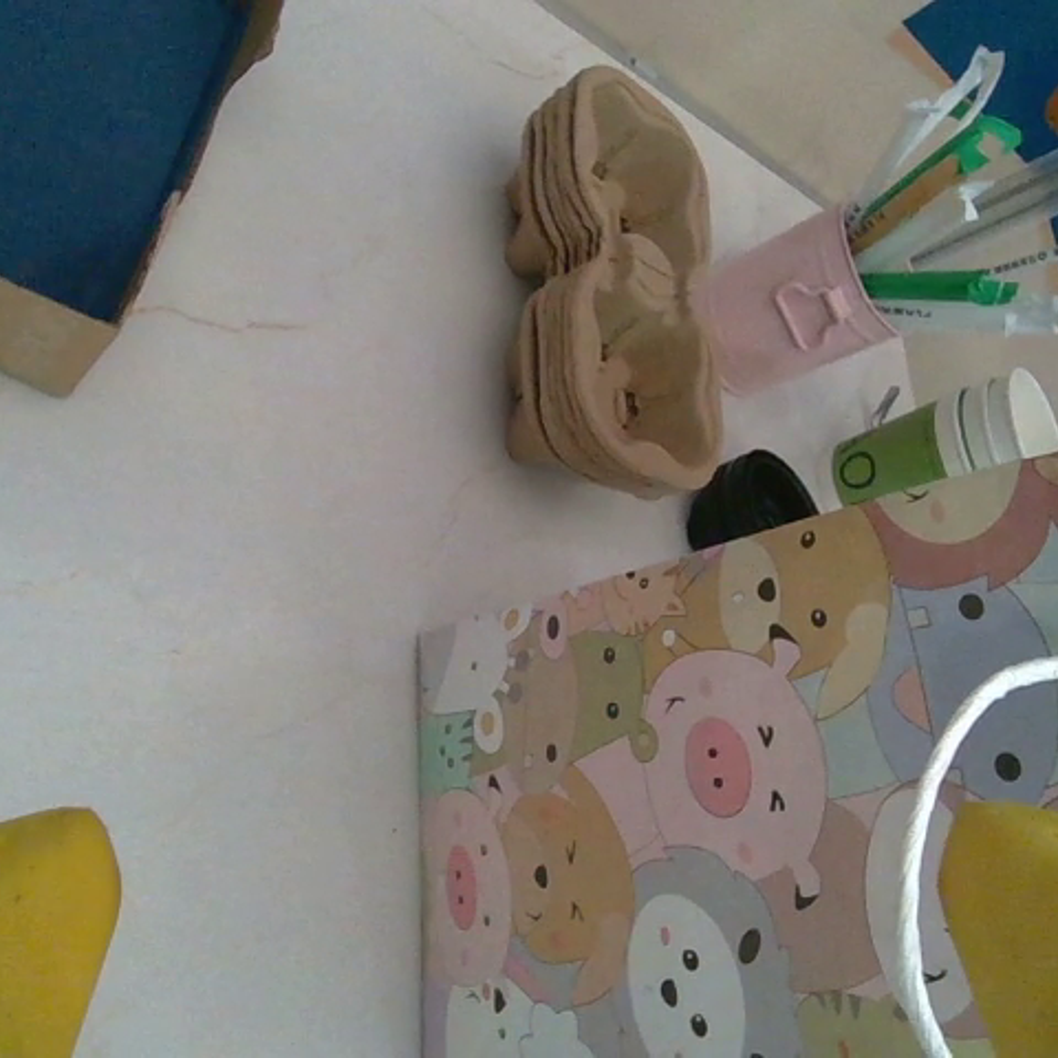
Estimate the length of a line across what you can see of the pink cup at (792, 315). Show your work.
True size ≈ 8.3 cm
Edges: (764, 245), (813, 367)
Apparent size = √((813 - 764)² + (367 - 245)²) = 131 px
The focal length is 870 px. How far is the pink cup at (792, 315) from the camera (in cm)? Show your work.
Distance from the camera = focal length × true size / apparent size = 870 × 8.3 / 131 = 55.1 cm
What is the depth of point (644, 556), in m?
0.49
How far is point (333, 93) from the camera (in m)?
0.42
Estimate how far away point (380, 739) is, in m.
0.35
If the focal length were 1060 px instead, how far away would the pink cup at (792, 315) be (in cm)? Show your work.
Distance from the camera = focal length × true size / apparent size = 1060 × 8.3 / 131 = 67.2 cm
